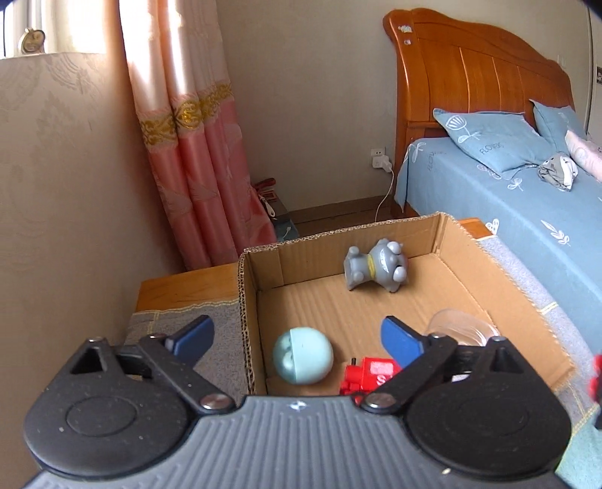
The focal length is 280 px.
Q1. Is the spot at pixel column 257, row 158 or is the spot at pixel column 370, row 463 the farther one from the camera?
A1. spot at pixel column 257, row 158

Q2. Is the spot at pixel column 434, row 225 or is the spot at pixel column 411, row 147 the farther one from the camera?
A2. spot at pixel column 411, row 147

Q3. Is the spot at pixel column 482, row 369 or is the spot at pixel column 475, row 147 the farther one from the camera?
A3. spot at pixel column 475, row 147

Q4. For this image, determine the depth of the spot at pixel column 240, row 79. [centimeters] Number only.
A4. 94.7

